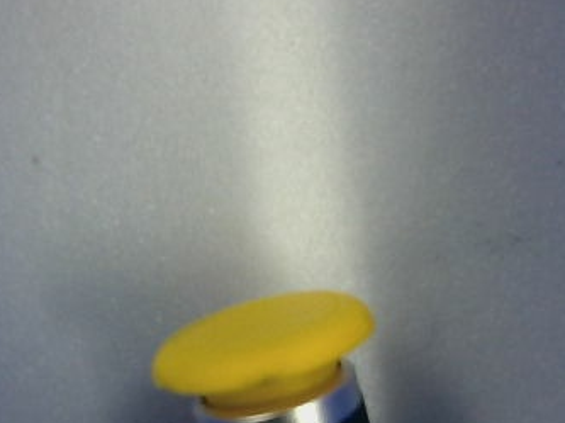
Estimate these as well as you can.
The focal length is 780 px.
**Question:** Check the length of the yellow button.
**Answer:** 4.2 cm

